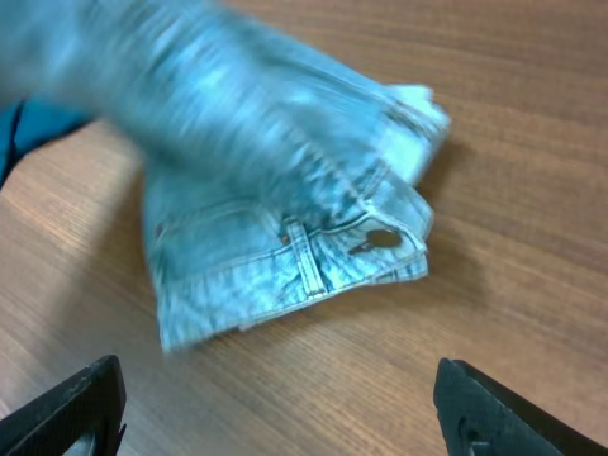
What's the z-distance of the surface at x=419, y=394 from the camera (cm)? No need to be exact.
That's 23cm.
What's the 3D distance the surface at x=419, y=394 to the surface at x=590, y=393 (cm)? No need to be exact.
My estimate is 8cm.
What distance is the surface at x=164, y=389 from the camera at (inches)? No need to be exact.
11in from the camera.
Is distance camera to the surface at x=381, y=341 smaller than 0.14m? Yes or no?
No
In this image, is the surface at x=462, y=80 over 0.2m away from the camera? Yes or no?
Yes
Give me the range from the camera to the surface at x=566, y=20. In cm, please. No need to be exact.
About 31cm.
